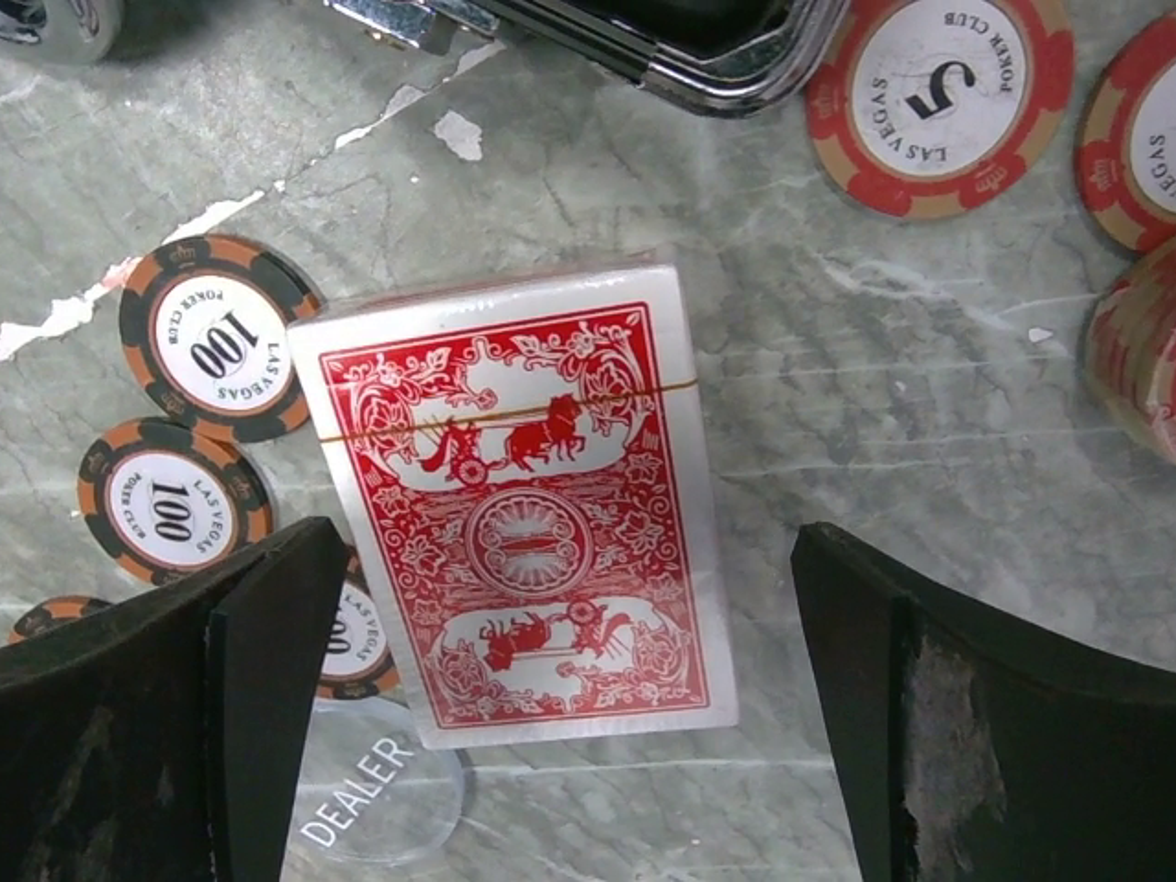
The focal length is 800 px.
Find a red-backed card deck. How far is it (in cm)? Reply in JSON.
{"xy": [504, 403], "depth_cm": 13.1}
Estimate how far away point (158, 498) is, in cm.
16.4
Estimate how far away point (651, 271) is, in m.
0.122
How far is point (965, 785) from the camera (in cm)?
7.9
